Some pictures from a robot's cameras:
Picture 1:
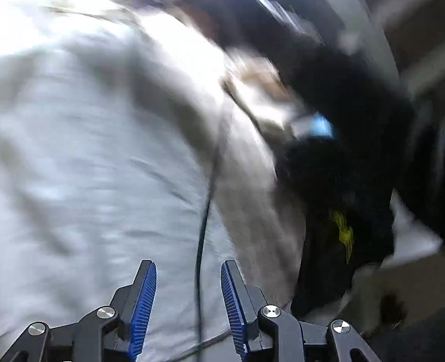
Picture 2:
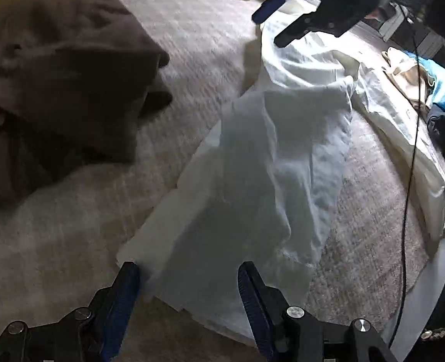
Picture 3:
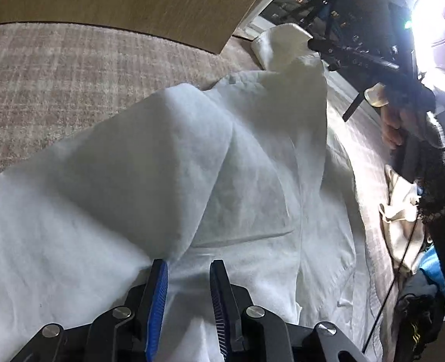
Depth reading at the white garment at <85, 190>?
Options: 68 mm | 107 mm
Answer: 107 mm
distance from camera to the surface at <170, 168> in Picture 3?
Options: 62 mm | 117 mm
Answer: 117 mm
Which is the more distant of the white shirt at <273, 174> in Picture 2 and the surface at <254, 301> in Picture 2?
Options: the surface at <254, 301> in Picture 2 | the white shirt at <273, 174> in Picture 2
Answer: the white shirt at <273, 174> in Picture 2
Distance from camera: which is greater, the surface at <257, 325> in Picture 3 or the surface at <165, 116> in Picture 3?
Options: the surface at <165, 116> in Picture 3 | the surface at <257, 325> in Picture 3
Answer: the surface at <165, 116> in Picture 3
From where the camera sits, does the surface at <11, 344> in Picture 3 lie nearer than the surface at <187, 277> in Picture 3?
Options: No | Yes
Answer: Yes
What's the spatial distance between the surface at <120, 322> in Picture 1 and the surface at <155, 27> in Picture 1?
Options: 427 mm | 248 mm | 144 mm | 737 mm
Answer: 427 mm
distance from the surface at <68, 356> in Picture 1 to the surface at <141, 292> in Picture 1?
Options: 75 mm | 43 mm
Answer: 43 mm
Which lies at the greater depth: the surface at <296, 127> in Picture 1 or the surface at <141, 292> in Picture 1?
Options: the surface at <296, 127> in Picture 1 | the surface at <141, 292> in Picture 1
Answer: the surface at <296, 127> in Picture 1
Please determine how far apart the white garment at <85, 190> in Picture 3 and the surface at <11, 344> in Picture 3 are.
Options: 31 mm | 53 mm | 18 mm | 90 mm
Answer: 90 mm
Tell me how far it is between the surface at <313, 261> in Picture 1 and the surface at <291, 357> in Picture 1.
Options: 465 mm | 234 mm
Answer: 234 mm
